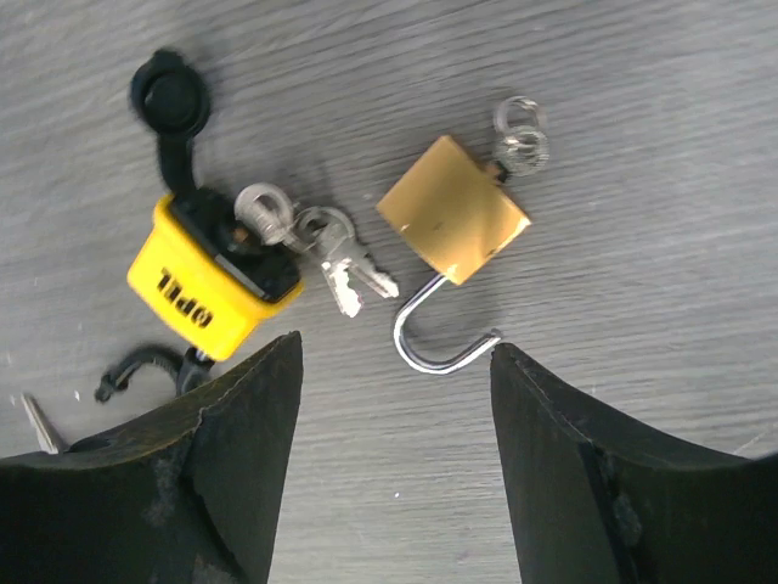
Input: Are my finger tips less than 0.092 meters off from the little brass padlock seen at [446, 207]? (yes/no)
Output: yes
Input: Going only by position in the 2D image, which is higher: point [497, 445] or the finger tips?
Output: the finger tips
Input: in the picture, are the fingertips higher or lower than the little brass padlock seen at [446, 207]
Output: lower
